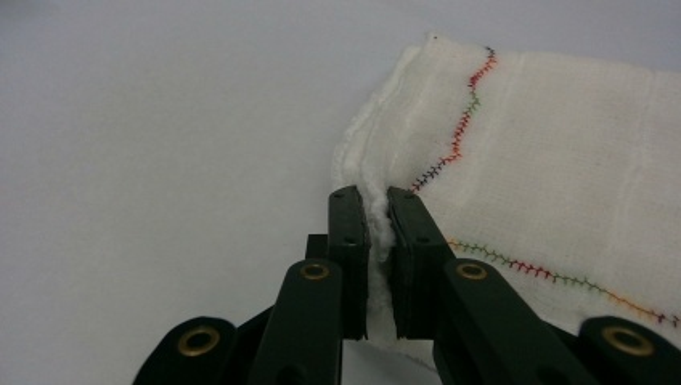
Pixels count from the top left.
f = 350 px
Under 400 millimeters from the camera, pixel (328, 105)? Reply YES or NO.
YES

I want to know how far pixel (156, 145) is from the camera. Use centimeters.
17.4 centimeters

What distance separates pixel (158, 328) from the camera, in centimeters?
13.2 centimeters

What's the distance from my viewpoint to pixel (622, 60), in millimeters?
163 millimeters

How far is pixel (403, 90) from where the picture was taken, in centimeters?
15.3 centimeters

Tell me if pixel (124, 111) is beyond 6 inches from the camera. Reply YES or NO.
YES

